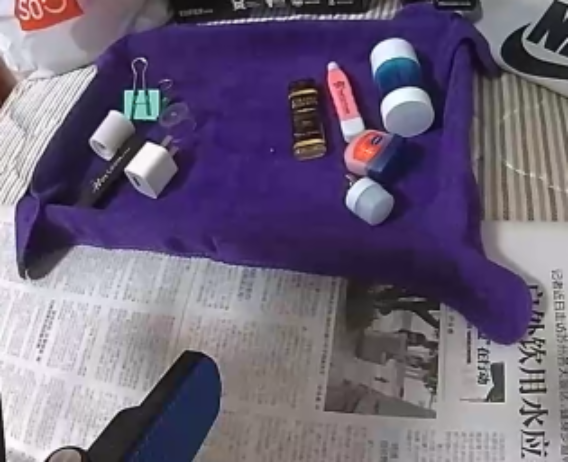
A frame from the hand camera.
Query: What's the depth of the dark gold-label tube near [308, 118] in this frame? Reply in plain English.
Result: Roughly 358 mm.
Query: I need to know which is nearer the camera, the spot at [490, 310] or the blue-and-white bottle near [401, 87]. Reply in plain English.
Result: That would be the spot at [490, 310].
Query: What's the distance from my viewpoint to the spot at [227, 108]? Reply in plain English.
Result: Its depth is about 401 mm.
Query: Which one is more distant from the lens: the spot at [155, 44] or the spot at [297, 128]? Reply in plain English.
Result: The spot at [155, 44] is further.
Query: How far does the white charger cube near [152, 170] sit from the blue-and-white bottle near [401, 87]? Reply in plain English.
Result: 187 mm or so.
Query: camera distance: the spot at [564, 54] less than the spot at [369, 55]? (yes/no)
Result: yes
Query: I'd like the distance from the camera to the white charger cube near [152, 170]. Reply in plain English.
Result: About 351 mm.
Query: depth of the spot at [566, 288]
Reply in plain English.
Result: Close to 246 mm.
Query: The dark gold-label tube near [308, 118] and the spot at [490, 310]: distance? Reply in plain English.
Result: Around 194 mm, point to point.
